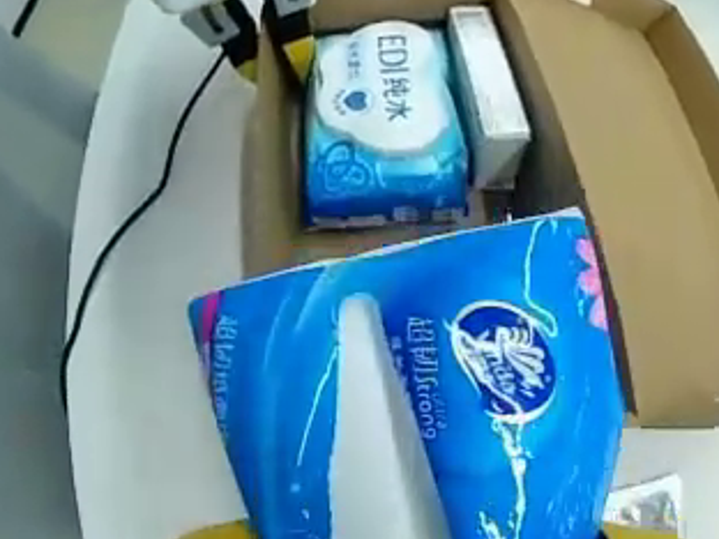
lens-to-surface at (x=699, y=190) distance (cm): 25.5
the surface at (x=676, y=443) camera range (cm): 24.5
farther one between the surface at (x=632, y=521) and the surface at (x=445, y=443): surface at (x=632, y=521)
camera-to-surface at (x=655, y=517) distance (cm): 22.9
camera range to the surface at (x=339, y=482) (cm): 7.7
the surface at (x=655, y=517) to the surface at (x=445, y=443) dist (cm): 25.8
camera depth of the surface at (x=243, y=47) (cm): 27.5
